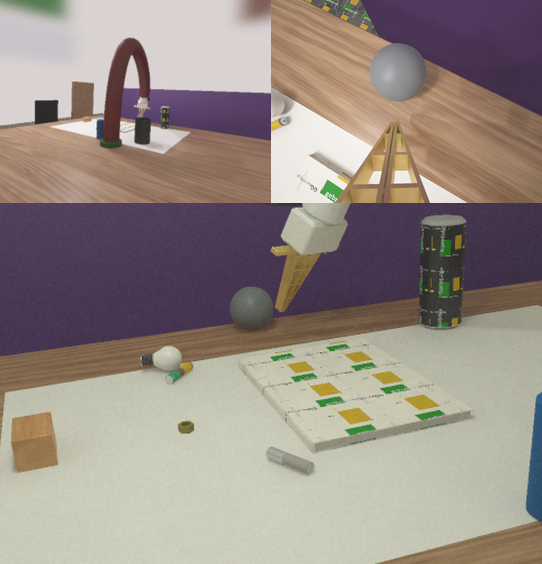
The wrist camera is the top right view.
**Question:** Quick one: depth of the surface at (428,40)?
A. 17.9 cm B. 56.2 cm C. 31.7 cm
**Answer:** B.

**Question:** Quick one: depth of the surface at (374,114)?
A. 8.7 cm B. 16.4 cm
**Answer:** B.

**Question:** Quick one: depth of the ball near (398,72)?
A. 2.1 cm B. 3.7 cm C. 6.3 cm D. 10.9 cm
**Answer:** D.

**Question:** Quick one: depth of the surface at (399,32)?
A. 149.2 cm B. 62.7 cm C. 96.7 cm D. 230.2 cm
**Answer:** B.

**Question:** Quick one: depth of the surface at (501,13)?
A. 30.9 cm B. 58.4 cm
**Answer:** A.

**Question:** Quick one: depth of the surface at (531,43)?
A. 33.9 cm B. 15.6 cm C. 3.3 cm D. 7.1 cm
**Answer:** A.

